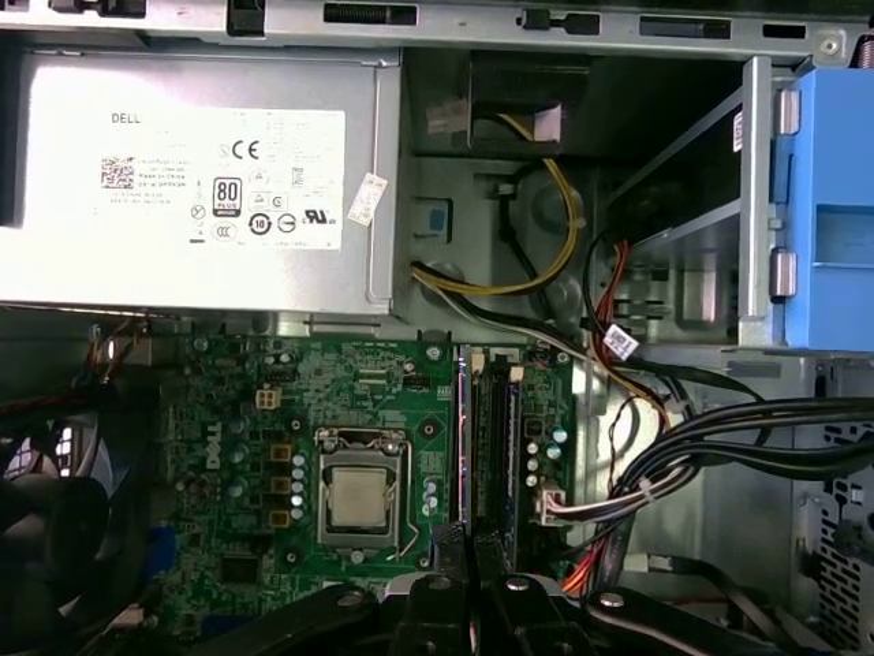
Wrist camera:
How long is the large white label in reality? A rough figure will do. Write numbers in words.
eight centimetres

Which is nearer to us in this shot, the large white label or the green motherboard?
the large white label

Would you mind estimating how wide the large white label is? A rough figure will do. Write numbers in words.
four centimetres

what is distance between the smaller white tag at (x=365, y=197) and the power supply at (x=82, y=258)
A rough figure will do. Write numbers in words.
nine centimetres

What is the direct line distance between the green motherboard at (x=234, y=439) and the large white label at (x=226, y=178)? A rough figure will do. Write numbers in words.
eighteen centimetres

